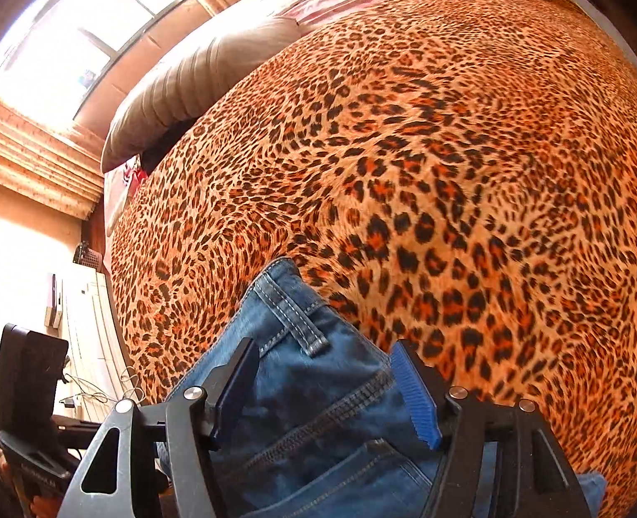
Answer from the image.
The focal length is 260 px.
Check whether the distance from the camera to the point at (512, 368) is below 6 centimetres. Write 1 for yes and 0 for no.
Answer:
0
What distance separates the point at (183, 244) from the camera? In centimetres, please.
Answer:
25.5 centimetres.
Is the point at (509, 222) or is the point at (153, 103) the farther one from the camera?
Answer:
The point at (153, 103).
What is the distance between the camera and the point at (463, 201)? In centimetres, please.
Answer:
Roughly 16.1 centimetres.
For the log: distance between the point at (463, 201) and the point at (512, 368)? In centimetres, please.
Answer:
12.2 centimetres or so.
